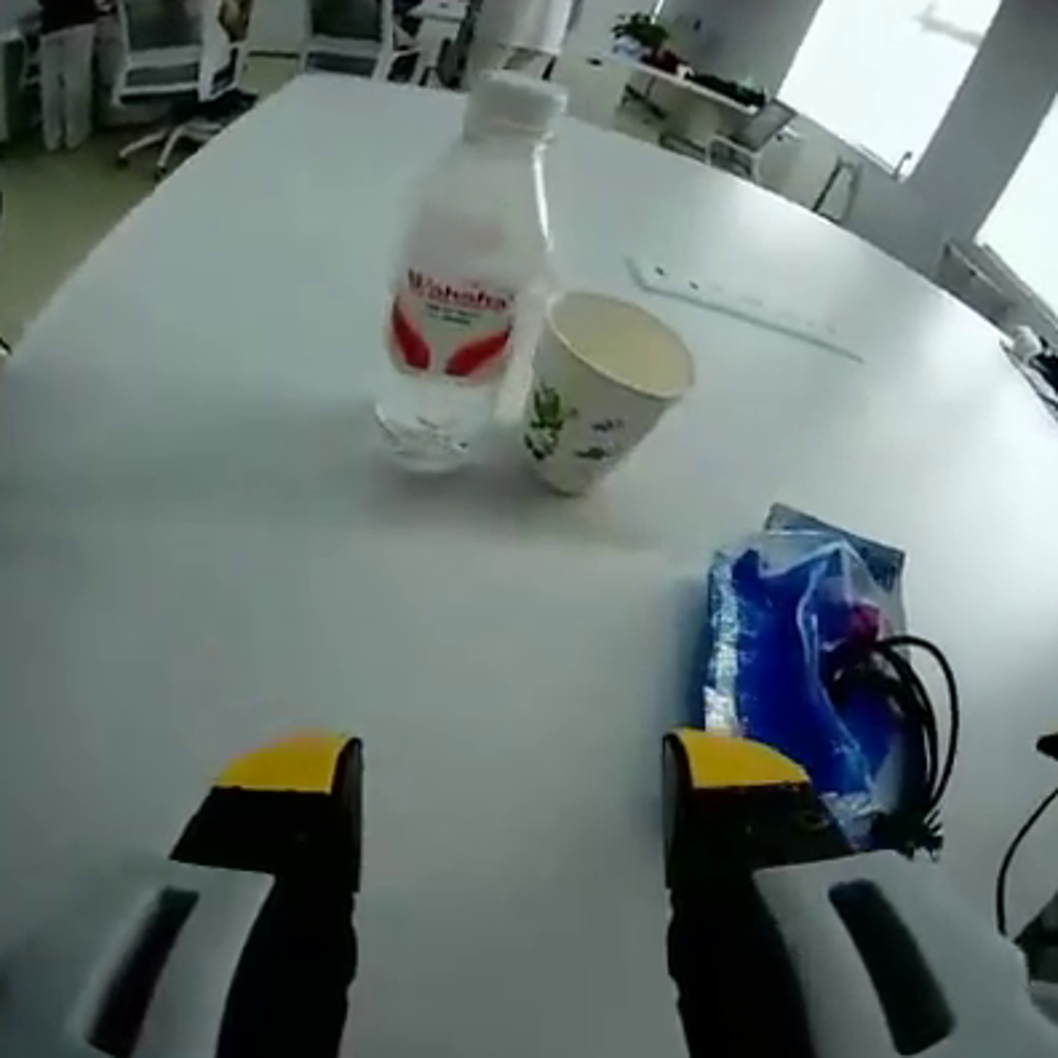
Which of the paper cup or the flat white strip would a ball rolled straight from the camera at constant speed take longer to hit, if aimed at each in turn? The flat white strip.
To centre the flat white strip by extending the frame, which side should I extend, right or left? Right.
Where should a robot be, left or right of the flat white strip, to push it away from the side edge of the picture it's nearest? Right.
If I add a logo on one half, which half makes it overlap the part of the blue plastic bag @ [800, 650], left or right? Right.
